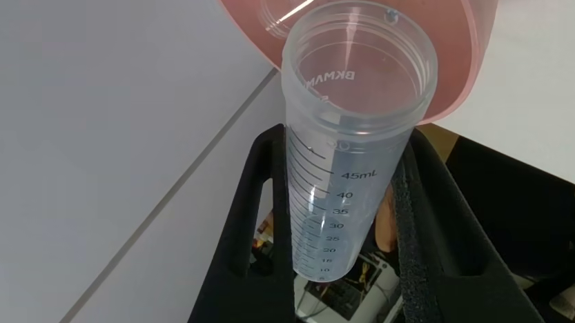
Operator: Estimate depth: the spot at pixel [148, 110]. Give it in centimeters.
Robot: 32.5 cm.
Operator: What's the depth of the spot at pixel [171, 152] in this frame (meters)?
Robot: 0.365 m.
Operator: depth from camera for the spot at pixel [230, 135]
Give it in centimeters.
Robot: 42.3 cm.
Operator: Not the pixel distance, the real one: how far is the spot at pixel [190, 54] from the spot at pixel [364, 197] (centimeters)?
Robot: 25.1 cm.
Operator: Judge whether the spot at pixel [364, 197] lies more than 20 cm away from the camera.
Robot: No.
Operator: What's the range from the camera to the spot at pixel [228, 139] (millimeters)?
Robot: 423 mm.
